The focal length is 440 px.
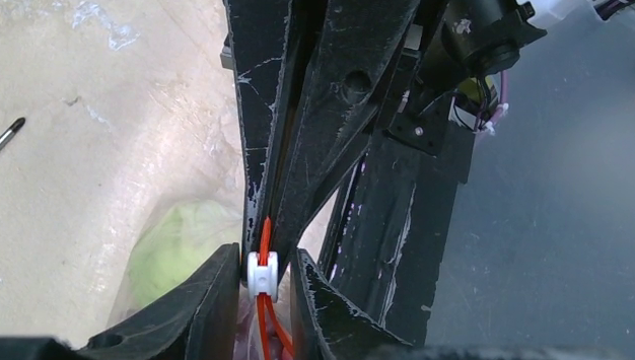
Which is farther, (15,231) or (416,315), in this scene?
(416,315)

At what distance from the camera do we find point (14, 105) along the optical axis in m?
0.341

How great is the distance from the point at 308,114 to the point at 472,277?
15.79 inches

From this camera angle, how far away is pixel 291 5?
0.380 ft

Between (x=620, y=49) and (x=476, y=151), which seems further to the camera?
(x=620, y=49)

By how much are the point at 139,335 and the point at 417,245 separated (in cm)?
40.5

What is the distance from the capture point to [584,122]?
60.2 cm

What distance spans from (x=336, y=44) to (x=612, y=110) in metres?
0.656

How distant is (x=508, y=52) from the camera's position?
396 millimetres

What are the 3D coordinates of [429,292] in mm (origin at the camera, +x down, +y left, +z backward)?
(113, -111, -447)

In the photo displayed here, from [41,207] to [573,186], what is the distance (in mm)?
587

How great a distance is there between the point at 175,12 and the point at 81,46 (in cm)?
9.5

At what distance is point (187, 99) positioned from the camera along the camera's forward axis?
0.402m

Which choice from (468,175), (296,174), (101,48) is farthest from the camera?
(468,175)

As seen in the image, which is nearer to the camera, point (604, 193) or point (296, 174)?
point (296, 174)

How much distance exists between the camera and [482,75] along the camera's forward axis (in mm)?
421

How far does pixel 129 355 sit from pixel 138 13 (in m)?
0.414

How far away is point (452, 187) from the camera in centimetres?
49.1

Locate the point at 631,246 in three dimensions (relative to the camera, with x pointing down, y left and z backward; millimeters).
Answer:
(85, -398, -581)

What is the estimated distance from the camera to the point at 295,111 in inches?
5.28

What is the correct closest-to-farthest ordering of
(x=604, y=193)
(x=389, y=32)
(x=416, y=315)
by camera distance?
(x=389, y=32) → (x=416, y=315) → (x=604, y=193)

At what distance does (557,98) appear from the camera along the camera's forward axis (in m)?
0.592

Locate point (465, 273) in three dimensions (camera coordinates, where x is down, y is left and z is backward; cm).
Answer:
(9.8, -15.4, -47.0)
